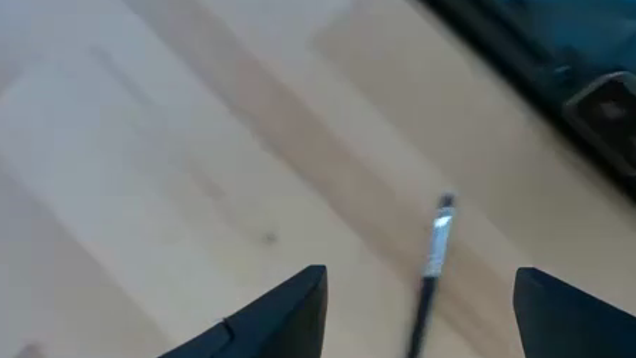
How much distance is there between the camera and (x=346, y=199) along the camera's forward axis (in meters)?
0.21

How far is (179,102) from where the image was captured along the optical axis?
22.6 centimetres

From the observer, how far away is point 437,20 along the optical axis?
21.4cm

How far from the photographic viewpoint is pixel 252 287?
20.9 cm

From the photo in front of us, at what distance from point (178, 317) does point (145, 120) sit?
3.64 inches

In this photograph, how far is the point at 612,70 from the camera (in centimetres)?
14.8

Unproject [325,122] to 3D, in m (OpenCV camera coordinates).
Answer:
(0.004, -0.025, 0.215)

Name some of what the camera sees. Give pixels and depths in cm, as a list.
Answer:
- brush [419,318]: 19.5 cm

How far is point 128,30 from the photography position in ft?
0.77

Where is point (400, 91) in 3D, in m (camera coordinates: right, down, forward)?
(0.038, -0.040, 0.211)

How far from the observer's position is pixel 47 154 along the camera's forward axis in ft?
0.76

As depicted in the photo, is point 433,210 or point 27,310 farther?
point 27,310

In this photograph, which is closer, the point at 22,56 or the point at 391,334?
the point at 391,334

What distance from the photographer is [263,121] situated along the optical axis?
0.22 m

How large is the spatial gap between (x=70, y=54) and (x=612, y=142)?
24.7 cm

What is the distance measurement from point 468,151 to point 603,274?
0.267 ft

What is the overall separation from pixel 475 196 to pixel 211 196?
120 mm

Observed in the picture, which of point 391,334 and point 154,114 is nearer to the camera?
point 391,334
